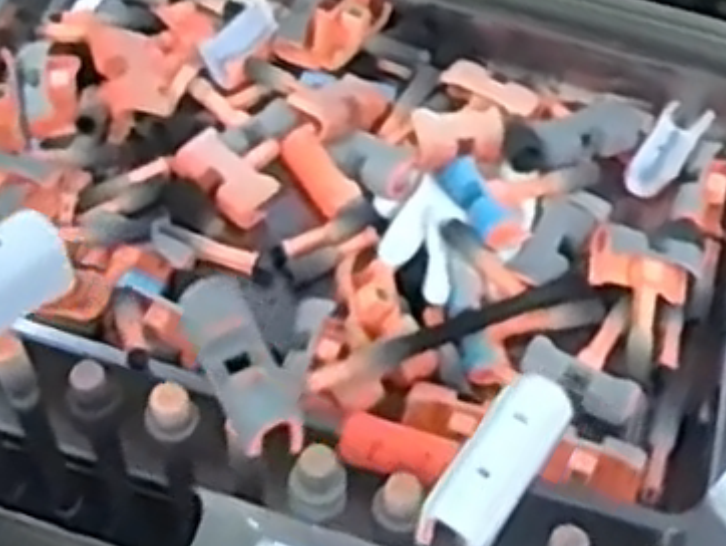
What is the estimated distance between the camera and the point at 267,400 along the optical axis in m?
0.493

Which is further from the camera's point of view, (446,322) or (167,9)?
(167,9)

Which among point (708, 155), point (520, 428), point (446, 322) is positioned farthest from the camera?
point (708, 155)

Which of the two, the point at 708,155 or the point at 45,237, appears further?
the point at 708,155

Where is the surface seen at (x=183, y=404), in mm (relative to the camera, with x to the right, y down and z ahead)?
(-82, 60, 563)

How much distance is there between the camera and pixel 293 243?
840 mm

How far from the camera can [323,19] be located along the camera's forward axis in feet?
3.068

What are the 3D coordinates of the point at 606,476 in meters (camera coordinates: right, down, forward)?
(0.148, 0.124, 0.743)

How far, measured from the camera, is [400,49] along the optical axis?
3.132 ft

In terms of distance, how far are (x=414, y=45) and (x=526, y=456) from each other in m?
0.544

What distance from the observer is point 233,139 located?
888 mm

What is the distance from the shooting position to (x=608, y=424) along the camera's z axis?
2.553 ft

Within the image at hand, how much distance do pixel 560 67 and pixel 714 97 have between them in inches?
4.78

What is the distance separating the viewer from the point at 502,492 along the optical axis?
46.5cm

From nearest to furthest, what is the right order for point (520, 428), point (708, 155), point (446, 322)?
point (520, 428)
point (446, 322)
point (708, 155)

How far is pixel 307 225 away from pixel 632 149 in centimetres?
24.4

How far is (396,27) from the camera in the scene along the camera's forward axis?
3.143 feet

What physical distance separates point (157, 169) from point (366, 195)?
14.9 cm

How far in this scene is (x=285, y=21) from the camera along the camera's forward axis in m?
0.955

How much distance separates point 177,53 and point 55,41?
0.090 m

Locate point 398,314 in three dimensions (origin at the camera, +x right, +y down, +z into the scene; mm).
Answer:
(23, 27, 802)

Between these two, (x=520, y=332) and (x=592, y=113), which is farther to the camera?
(x=592, y=113)
